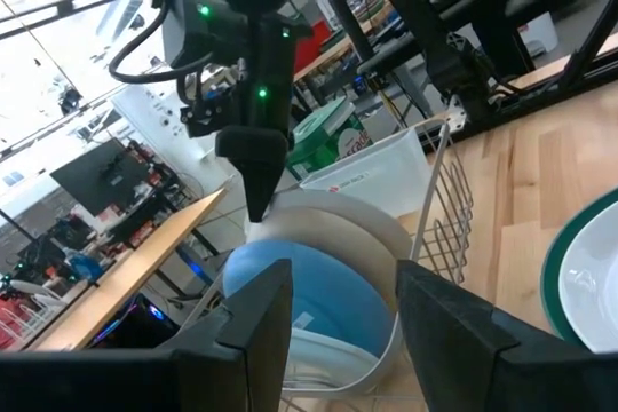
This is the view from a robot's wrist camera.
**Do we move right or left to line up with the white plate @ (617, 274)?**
Right.

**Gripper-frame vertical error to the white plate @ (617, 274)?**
0.100 meters down.

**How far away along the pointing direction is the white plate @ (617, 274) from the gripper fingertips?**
About 0.174 meters.

